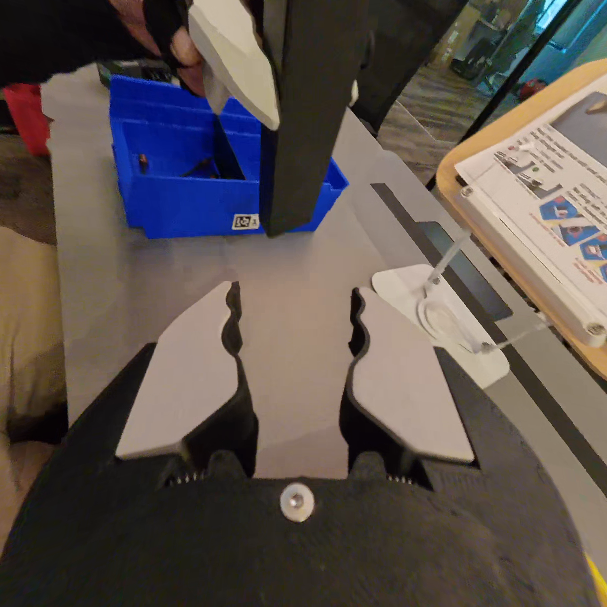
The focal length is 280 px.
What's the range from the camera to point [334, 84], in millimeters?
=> 146
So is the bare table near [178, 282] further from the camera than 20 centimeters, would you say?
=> Yes
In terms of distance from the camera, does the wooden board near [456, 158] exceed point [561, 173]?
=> Yes
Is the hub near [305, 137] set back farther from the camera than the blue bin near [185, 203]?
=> No
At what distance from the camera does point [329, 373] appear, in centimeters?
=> 35.1
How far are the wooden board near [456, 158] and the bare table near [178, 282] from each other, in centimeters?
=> 39.7
